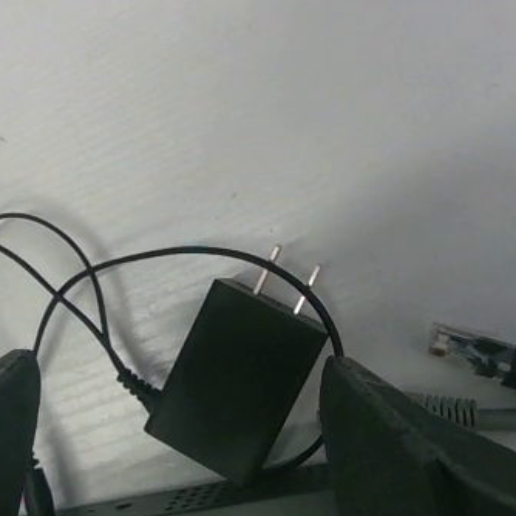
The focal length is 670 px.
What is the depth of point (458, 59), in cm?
19.1
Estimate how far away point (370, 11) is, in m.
0.20
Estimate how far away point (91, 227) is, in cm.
21.9
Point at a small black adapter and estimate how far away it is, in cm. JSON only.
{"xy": [252, 345], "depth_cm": 18.4}
